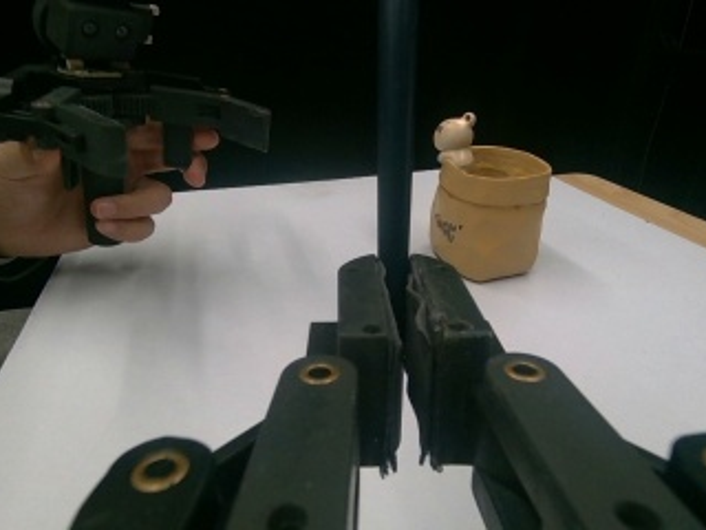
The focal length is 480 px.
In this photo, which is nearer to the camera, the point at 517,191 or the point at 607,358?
the point at 607,358

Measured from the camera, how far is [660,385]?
0.806 feet

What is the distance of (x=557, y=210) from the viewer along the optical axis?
459mm

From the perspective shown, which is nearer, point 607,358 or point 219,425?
point 219,425

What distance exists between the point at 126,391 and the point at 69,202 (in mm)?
148

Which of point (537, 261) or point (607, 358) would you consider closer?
point (607, 358)

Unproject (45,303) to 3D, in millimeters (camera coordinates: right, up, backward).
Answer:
(-201, -25, -310)

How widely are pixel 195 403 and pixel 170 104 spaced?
0.174 m

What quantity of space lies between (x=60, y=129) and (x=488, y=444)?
0.737 feet

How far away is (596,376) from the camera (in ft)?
0.827

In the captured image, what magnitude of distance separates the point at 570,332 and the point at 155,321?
0.825ft

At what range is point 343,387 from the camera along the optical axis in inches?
2.54

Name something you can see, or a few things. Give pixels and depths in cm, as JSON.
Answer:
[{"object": "pencil", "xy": [393, 133], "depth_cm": 8.1}]

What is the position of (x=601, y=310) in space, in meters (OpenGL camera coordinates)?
(0.159, -0.029, -0.307)

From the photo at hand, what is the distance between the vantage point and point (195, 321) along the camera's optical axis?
0.295m

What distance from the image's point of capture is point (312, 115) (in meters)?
0.787

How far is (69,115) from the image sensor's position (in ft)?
0.697

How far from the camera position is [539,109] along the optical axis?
1.099 m
